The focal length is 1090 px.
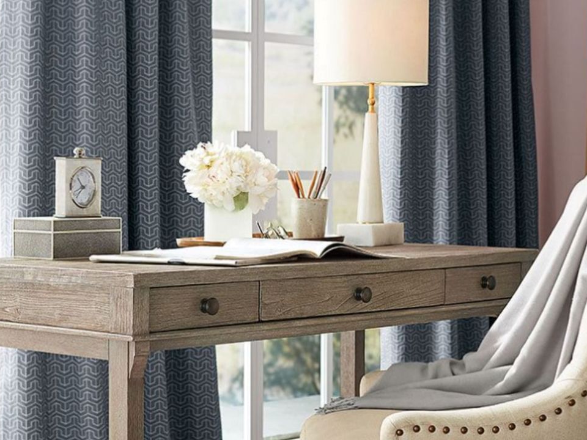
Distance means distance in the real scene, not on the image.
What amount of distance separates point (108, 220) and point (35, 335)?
0.29 m

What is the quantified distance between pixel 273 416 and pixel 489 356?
1.26 metres

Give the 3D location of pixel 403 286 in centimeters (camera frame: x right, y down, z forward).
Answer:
(23, 14, 233)

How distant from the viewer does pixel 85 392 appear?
2.59m

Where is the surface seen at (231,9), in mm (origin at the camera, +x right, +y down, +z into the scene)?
(-179, -609, 3157)

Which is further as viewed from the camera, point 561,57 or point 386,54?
point 561,57

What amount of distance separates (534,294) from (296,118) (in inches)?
55.6

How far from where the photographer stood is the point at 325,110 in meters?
3.38

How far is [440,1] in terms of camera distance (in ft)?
10.8

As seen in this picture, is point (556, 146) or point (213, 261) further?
point (556, 146)

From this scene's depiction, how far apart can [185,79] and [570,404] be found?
1382 mm

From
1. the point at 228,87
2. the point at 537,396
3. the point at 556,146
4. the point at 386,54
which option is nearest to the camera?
the point at 537,396

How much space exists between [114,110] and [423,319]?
2.94 feet

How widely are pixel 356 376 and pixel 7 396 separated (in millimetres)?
952

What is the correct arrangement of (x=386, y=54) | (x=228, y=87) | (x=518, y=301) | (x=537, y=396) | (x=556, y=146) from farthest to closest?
(x=556, y=146), (x=228, y=87), (x=386, y=54), (x=518, y=301), (x=537, y=396)

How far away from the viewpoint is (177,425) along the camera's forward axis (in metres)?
2.80

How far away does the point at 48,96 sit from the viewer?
2.56m

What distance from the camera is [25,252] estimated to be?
84.5 inches

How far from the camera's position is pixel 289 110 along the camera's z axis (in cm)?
330

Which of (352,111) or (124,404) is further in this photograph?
(352,111)

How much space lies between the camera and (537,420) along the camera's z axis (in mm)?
1784

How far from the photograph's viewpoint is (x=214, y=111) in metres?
3.13

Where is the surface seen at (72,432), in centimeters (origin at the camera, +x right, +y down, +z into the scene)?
(-53, 51, 260)
